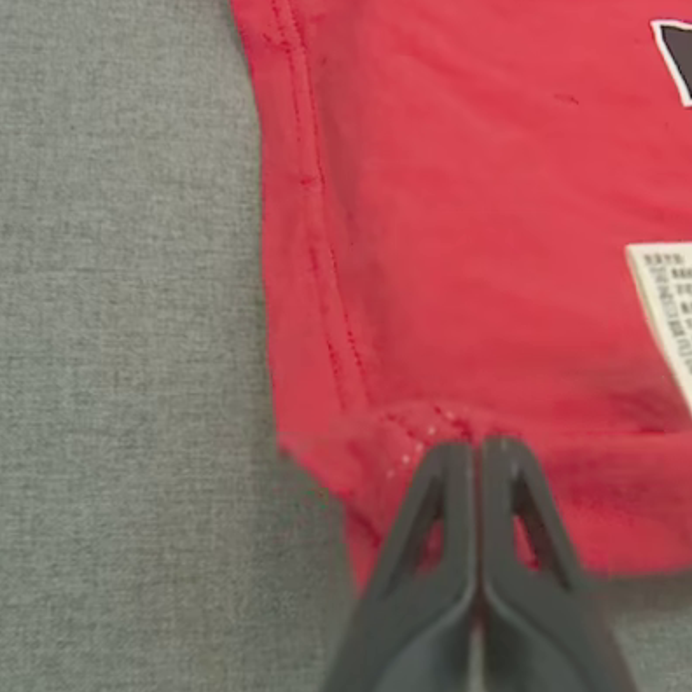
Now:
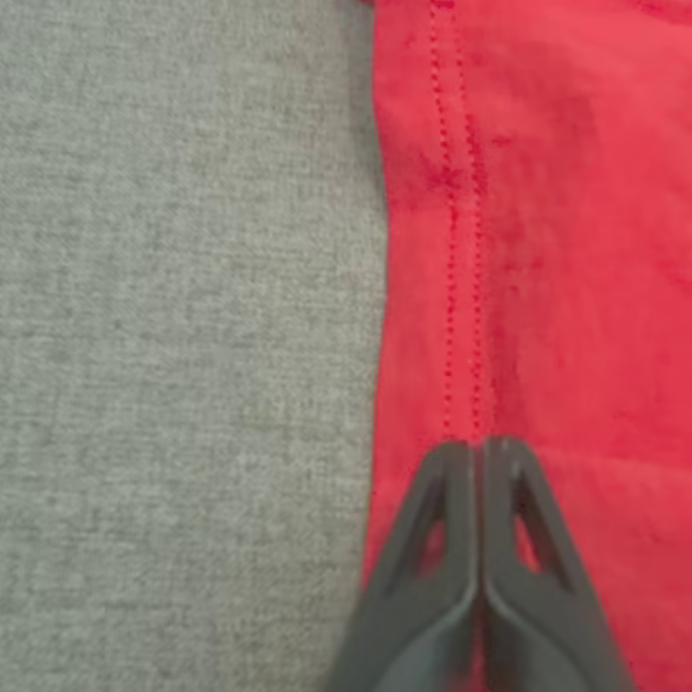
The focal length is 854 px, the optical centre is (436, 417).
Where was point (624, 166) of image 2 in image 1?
[396, 27]
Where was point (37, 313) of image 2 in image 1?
[21, 122]
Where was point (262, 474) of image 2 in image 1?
[167, 206]
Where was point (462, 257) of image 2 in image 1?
[292, 86]
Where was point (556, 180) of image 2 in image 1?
[351, 37]
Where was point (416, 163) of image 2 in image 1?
[261, 32]
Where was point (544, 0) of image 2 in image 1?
out of view
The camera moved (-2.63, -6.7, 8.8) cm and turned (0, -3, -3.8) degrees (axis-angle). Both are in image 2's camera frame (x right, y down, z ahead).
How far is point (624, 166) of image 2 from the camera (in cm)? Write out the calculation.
Match in image 1: (396, 27)
Lens distortion: small
With the camera's turn undone = (396, 27) rotated by (0, 3, 3.8) degrees = (467, 27)
Disparity in x = 467 − 624 = -157 px
Pixels from centre = 467 − 436 = 31 px
Depth = (focal length × move right − pixels from centre × move ahead) / disparity = (854 × (-2.63) − 31 × 8.8) / (-157) = (-2246.02 − 272.8) / (-157) = -2518.82 / (-157) = 16.0 cm
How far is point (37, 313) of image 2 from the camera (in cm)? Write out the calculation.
Match in image 1: (21, 122)
Lens distortion: small
With the camera's turn undone = (21, 122) rotated by (0, 3, 3.8) degrees = (95, 104)
Disparity in y = 104 − 313 = -209 px
Pixels from centre = 104 − 417 = -313 px
Depth = (focal length × move down − pixels from centre × move ahead) / disparity = (854 × (-6.7) − (-313) × 8.8) / (-209) = (-5721.8 − (-2754.4)) / (-209) = -2967.4 / (-209) = 14.2 cm
